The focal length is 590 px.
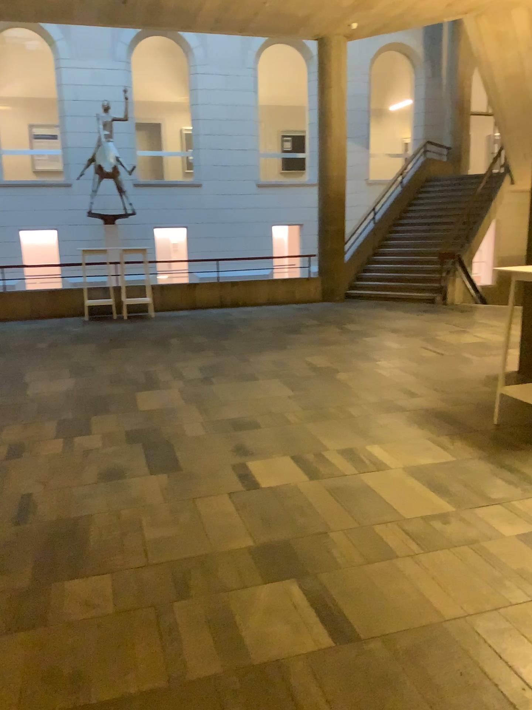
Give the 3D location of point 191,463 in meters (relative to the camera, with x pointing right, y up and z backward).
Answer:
(-0.48, -0.76, -3.87)

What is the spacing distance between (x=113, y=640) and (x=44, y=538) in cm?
92

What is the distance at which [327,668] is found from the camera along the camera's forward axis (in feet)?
6.72

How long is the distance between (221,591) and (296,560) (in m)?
0.40

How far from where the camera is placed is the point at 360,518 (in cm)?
307

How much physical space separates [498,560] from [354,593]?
72 cm

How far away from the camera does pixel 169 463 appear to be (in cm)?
387

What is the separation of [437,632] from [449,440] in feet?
6.74

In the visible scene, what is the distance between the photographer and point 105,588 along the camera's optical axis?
2523mm

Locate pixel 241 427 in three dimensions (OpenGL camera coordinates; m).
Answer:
(-0.18, -0.61, -4.53)

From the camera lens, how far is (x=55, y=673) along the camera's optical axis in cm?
204

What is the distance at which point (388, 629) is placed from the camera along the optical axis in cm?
223

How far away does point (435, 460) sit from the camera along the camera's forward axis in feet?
12.4

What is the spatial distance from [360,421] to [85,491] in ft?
6.97

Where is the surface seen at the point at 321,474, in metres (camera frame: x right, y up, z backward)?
(0.35, -0.79, -3.64)

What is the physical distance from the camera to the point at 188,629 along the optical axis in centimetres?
226

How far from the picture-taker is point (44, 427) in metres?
4.53
